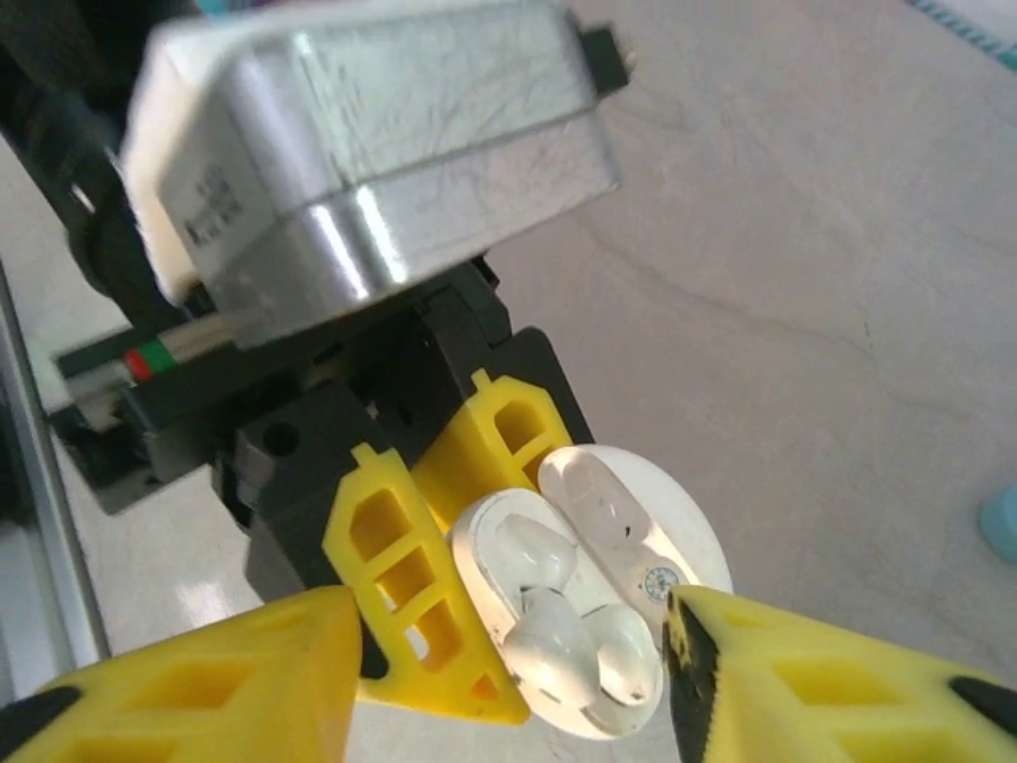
Camera-to-tiny white earbud near (549,650) range?
(A) 10.2 cm (B) 16.6 cm
(A)
From this photo, how wide is the tiny white earbud near (549,650) in centimeters?
1.6 cm
